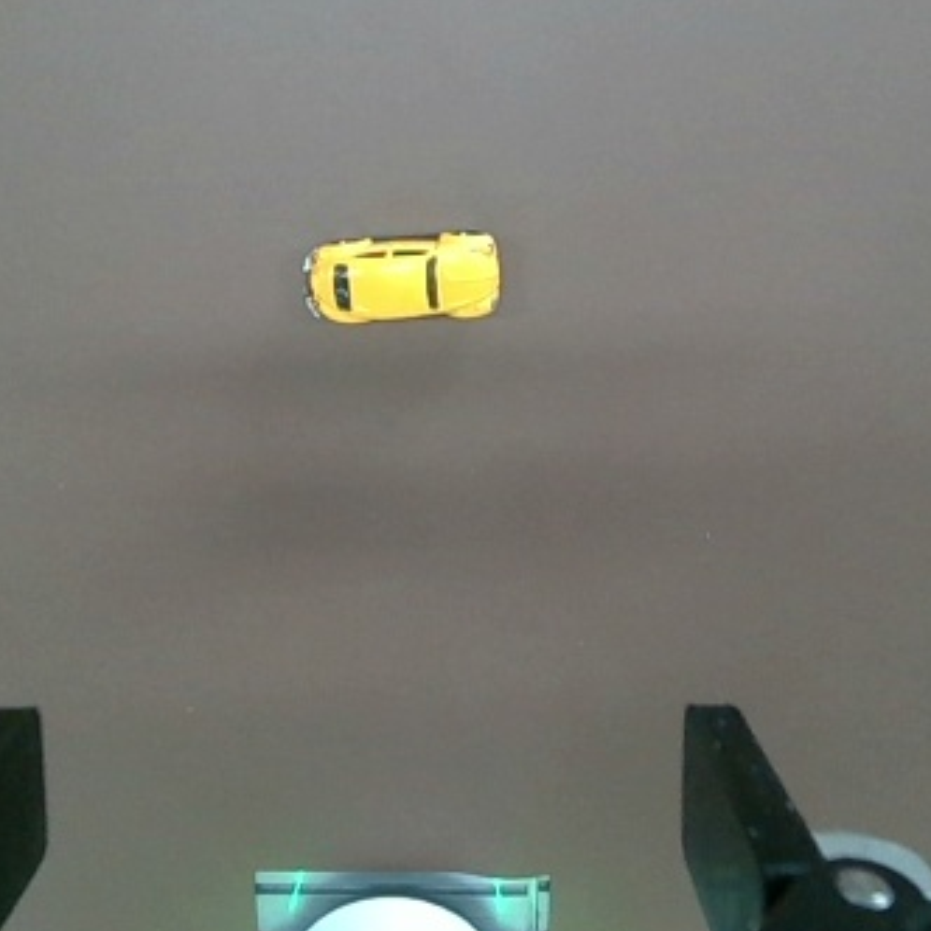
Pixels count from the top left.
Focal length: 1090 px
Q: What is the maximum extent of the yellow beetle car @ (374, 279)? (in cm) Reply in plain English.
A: Approximately 10.8 cm.
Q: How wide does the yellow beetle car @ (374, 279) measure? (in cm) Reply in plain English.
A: Roughly 4.5 cm.
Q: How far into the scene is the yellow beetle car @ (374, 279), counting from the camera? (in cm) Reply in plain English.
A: The depth is 59.7 cm.
